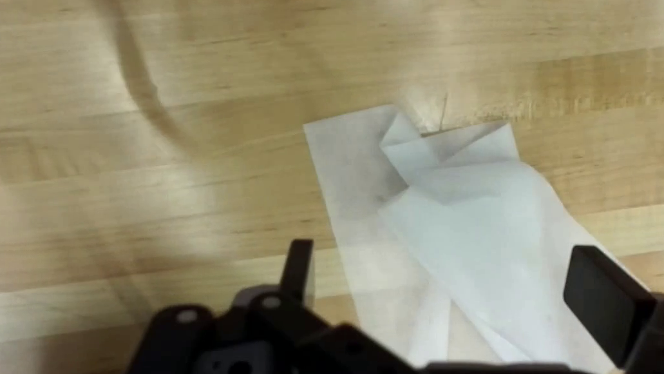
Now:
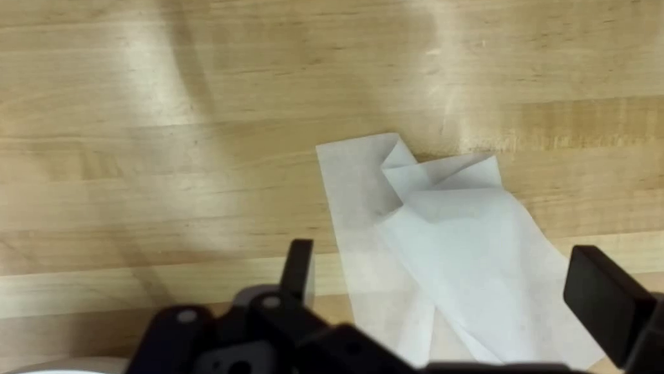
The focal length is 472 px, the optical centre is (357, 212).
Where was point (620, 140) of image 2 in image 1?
[648, 98]
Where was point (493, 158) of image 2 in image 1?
[507, 128]
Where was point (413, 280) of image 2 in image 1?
[424, 273]
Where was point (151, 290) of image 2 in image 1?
[127, 304]
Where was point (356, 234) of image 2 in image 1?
[356, 224]
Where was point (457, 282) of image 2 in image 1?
[474, 271]
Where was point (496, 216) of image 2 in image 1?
[514, 193]
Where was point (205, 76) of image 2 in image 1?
[169, 50]
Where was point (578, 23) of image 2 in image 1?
out of view
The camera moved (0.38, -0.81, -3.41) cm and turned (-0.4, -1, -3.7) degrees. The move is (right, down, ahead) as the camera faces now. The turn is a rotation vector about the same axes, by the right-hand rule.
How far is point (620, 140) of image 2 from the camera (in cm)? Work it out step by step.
Match in image 1: (648, 98)
Lens distortion: small
With the camera's turn undone = (648, 98) rotated by (0.4, 1, 3.7) degrees = (667, 113)
Parallax in x = 667 − 620 = 47 px
Pixels from centre = 667 − 357 = 310 px
Depth = (focal length × move right − pixels from centre × move ahead) ÷ parallax = (472 × 0.38 − 310 × (-3.41)) ÷ 47 = (179.36 − (-1057.1)) ÷ 47 = 1236.46 ÷ 47 = 26.3 cm
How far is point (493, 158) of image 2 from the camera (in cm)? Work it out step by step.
Match in image 1: (507, 128)
Lens distortion: small
With the camera's turn undone = (507, 128) rotated by (0.4, 1, 3.7) degrees = (522, 134)
Parallax in x = 522 − 493 = 29 px
Pixels from centre = 522 − 357 = 165 px
Depth = (focal length × move right − pixels from centre × move ahead) ÷ parallax = (472 × 0.38 − 165 × (-3.41)) ÷ 29 = (179.36 − (-562.65)) ÷ 29 = 742.01 ÷ 29 = 25.6 cm
